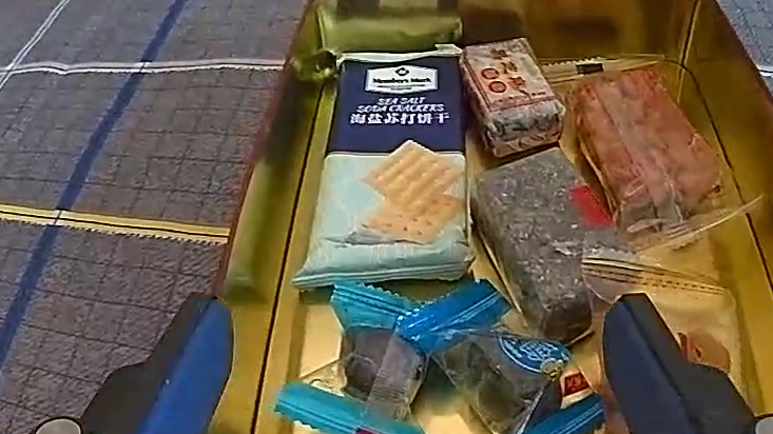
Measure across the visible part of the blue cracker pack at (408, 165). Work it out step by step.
Real span ≈ 5.3 cm
Opposite edges: (323, 169), (464, 163)
Span in the image = √((464 - 323)² + (169 - 163)²) = 141 px
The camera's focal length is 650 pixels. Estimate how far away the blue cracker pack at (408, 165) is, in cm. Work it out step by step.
Distance from the camera = focal length · real span / span in the image = 650 · 5.3 / 141 = 24.4 cm
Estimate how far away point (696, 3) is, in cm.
26.7
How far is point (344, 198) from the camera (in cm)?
23.1
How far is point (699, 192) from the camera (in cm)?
21.5
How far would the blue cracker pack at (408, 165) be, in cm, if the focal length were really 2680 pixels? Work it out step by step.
Distance from the camera = focal length · real span / span in the image = 2680 · 5.3 / 141 = 100.7 cm
